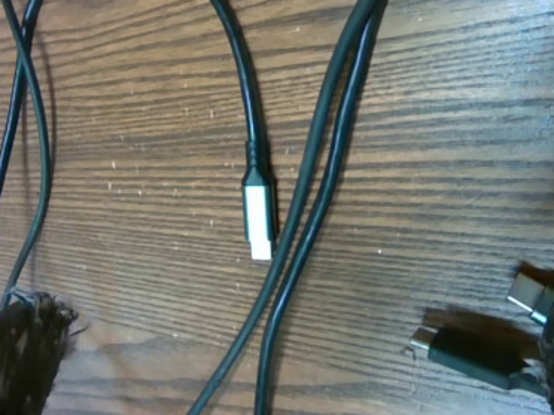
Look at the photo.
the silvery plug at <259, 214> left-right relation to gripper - left
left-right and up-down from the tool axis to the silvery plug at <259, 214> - 1.8 cm to the left, 2.1 cm down
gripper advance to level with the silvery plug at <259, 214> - 7.1 cm
